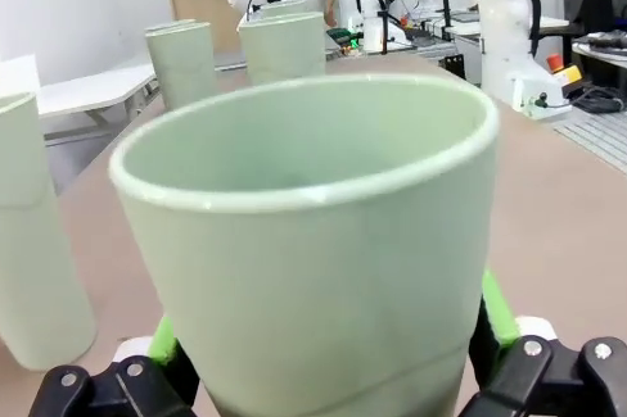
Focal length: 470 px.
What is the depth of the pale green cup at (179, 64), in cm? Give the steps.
Real span ≈ 7.4 cm
Opposite edges: (156, 70), (212, 56)
Span in pixels = √((212 - 156)² + (70 - 56)²) = 58 px
Distance from the camera = focal length · real span / span in pixels = 470 · 7.4 / 58 = 60.0 cm
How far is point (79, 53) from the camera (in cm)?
254.2
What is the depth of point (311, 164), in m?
0.132
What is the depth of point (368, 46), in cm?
215.0
